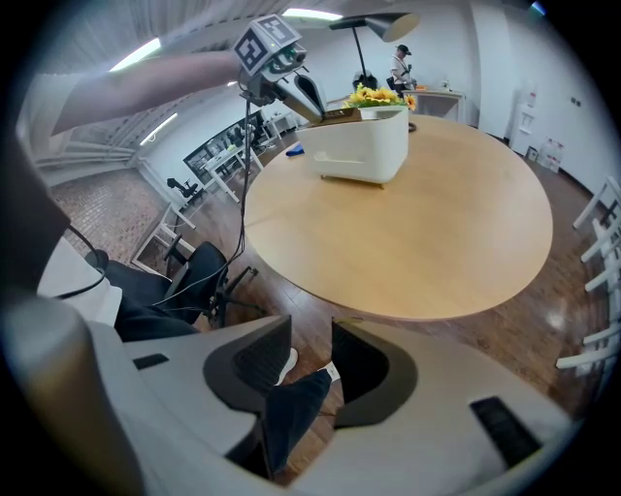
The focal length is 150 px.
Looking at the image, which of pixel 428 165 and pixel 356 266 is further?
pixel 428 165

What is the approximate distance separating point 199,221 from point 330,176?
3269 mm

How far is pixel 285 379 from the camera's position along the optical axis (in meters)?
0.645

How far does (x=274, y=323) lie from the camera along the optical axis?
9.1 cm

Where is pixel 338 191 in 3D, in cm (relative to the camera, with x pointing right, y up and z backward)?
(5.3, 10.8, -28.0)

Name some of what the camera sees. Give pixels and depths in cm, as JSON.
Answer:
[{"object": "black office chair", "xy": [192, 278], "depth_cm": 73.8}]

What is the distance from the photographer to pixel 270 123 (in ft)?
12.249

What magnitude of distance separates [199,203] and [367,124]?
463.4 centimetres

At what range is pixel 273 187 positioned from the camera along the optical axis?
1.308 feet

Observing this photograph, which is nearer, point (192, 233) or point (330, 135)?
point (330, 135)

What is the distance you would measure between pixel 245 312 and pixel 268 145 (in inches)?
184.76

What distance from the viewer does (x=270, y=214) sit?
320 millimetres

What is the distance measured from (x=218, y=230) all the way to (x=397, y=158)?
2.308 m

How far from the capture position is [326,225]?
240mm

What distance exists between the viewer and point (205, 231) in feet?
7.052

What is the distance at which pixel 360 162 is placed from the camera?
0.215 metres

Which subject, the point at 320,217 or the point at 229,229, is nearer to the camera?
the point at 320,217

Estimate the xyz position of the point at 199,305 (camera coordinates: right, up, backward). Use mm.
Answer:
(-624, -337, -659)
